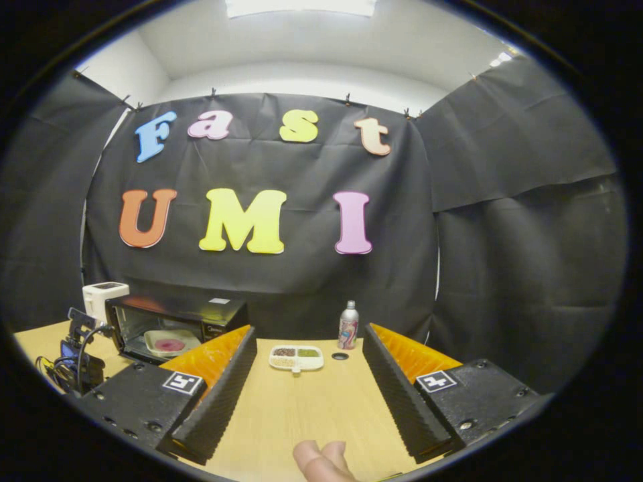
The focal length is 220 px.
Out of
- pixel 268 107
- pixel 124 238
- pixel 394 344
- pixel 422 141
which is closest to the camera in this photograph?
pixel 394 344

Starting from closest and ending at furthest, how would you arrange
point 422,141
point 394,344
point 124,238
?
point 394,344 < point 124,238 < point 422,141

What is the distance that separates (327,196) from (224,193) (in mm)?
442

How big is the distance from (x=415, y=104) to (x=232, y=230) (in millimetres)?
2063

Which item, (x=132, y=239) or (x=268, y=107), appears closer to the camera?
(x=132, y=239)

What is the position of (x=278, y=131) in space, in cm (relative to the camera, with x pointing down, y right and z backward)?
(-60.7, -19.7, -91.1)

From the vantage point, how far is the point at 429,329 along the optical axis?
919 mm

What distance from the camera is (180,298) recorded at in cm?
51.9

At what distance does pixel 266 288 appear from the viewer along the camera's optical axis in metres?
0.800

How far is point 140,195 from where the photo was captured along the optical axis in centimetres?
70.6

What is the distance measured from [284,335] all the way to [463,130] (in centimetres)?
135.4

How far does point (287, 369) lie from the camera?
0.502 metres

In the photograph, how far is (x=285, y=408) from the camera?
31.5cm

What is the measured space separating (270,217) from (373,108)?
101.7 centimetres

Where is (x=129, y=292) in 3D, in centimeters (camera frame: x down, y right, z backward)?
(24.1, -79.7, -60.5)

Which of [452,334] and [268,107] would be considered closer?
[452,334]

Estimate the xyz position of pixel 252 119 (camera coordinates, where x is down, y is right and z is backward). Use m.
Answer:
(-0.707, -0.339, -0.893)

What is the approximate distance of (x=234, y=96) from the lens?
88.7 centimetres

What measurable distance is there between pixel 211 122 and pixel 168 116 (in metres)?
0.308

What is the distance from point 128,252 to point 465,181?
153.9 centimetres

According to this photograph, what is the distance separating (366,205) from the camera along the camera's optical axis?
3.067 feet

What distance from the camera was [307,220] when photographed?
876 mm

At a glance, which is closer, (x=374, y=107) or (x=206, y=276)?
(x=206, y=276)
